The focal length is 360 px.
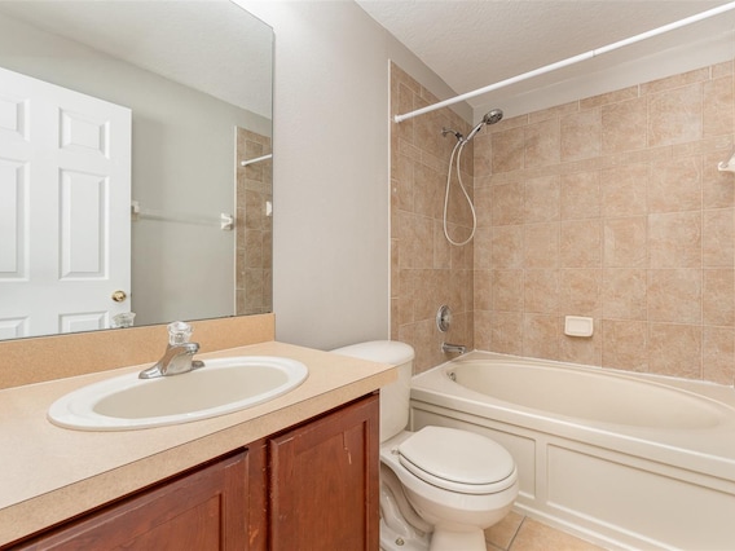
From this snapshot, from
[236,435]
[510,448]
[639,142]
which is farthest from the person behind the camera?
[639,142]

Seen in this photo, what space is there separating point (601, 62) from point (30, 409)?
2856 mm

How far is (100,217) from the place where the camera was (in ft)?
3.15

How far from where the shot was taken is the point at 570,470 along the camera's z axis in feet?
4.79

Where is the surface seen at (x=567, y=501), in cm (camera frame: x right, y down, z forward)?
(84, 94, 147)

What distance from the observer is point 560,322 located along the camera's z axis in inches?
90.5

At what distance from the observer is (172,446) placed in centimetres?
55

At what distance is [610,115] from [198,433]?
8.61 ft

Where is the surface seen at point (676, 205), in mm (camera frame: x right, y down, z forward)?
(1722, -393, 1934)

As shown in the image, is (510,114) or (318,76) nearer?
(318,76)

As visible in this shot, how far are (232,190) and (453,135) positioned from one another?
1.67m

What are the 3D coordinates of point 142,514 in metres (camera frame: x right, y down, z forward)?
(-0.31, 0.34, 0.52)

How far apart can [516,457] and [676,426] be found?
898 mm

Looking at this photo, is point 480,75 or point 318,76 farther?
point 480,75

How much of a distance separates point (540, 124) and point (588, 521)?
224 centimetres

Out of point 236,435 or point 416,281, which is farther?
point 416,281

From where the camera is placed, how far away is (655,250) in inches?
78.4

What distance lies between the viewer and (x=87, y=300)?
94 centimetres

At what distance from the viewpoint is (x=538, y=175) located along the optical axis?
2.38 meters

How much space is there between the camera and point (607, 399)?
2012mm

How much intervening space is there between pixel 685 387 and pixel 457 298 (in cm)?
129

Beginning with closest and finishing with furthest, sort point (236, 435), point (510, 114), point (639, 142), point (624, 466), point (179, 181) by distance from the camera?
point (236, 435)
point (179, 181)
point (624, 466)
point (639, 142)
point (510, 114)

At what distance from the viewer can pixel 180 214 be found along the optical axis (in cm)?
112
